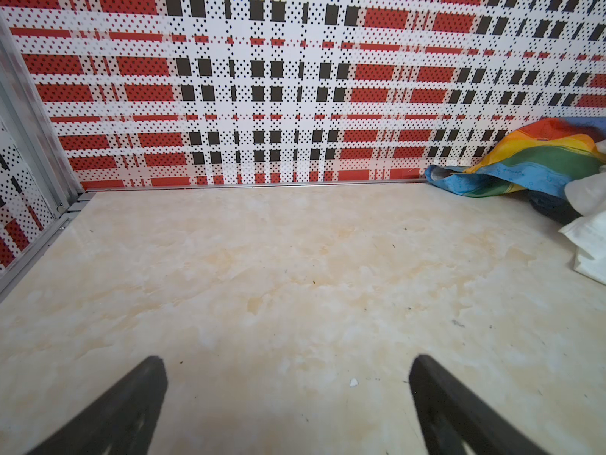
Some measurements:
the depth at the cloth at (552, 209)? 44.1 centimetres or so.
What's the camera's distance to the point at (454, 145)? I'd estimate 55.7 centimetres.
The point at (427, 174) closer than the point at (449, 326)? no
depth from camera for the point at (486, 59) The point at (486, 59) sits about 46.4 centimetres away.
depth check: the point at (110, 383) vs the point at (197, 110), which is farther The point at (197, 110) is further away.
